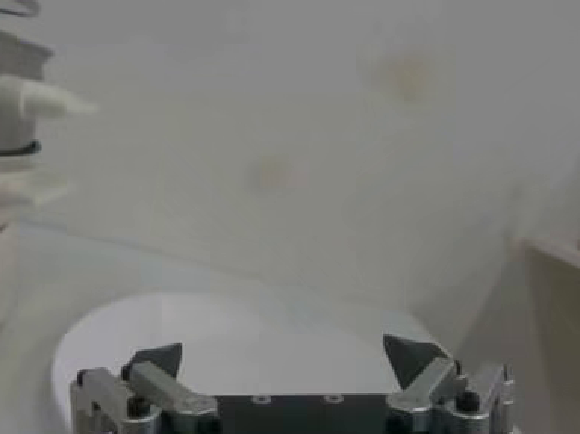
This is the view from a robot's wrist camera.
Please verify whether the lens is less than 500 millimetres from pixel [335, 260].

Nope.

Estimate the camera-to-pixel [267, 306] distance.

609 millimetres.

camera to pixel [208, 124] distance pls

670 millimetres.

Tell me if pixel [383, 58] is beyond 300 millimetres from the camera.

Yep.

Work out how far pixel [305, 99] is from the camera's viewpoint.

682 millimetres.

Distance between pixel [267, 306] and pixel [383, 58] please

367 millimetres.

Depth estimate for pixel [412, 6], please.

681 millimetres.

